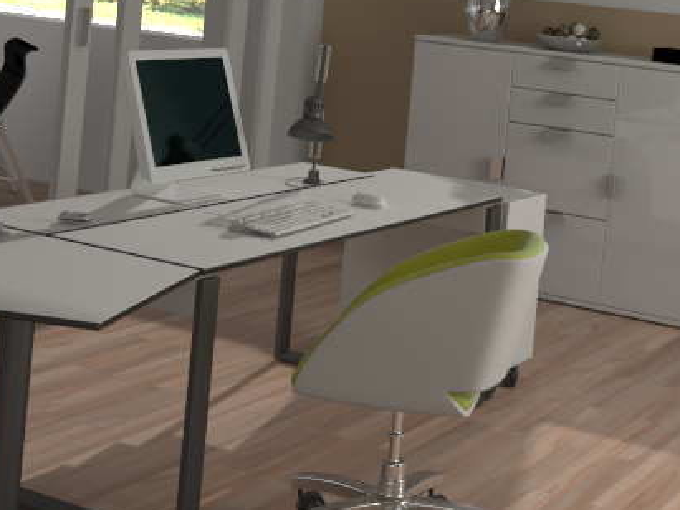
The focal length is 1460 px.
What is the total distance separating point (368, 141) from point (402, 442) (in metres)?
2.94

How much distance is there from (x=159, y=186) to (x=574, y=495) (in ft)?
4.94

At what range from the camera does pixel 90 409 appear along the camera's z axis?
4.74m

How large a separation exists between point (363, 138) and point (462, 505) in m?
3.81

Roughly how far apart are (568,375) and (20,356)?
253 centimetres

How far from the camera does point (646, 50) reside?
6485mm

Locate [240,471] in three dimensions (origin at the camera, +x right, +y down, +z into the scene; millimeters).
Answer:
(-267, 581, 4308)

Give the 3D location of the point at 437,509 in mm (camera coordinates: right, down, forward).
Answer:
(242, 599, 3715)

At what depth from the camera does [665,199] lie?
6150 millimetres

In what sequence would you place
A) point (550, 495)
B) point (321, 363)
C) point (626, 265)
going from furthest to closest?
point (626, 265) → point (550, 495) → point (321, 363)

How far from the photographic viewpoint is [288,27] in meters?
7.27

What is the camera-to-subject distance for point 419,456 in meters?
4.51

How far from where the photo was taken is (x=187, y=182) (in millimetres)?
4685

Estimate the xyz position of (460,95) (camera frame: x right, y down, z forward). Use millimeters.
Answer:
(541, -710, 6604)

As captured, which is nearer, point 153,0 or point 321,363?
point 321,363

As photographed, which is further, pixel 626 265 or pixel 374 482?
pixel 626 265

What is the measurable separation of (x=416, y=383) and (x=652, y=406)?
1877 mm

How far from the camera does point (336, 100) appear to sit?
7405 millimetres

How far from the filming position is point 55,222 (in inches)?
155

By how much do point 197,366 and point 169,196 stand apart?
917 mm

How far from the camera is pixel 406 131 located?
23.7ft

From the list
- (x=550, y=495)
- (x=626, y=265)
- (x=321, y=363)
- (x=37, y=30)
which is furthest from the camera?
(x=37, y=30)
